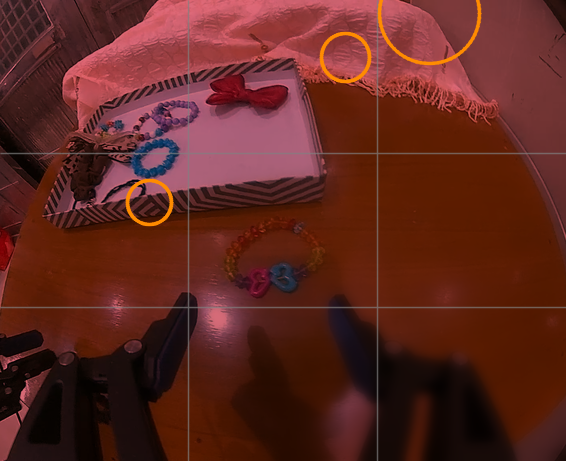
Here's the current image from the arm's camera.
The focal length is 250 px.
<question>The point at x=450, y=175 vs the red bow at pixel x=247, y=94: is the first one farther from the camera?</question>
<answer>no</answer>
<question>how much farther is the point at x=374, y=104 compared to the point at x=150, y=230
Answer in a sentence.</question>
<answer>The point at x=374, y=104 is 0.065 m farther back.</answer>
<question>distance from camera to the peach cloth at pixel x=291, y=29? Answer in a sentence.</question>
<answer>The peach cloth at pixel x=291, y=29 sits about 0.285 m away.</answer>
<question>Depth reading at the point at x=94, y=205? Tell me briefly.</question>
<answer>Roughly 0.185 m.</answer>
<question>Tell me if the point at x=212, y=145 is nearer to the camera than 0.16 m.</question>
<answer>no</answer>
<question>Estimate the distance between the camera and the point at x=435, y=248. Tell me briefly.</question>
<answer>About 0.182 m from the camera.</answer>
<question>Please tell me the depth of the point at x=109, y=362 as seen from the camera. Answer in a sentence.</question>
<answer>It's about 0.056 m away.</answer>
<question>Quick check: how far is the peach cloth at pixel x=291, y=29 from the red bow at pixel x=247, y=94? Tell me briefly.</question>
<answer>Best guess: 0.159 m.</answer>
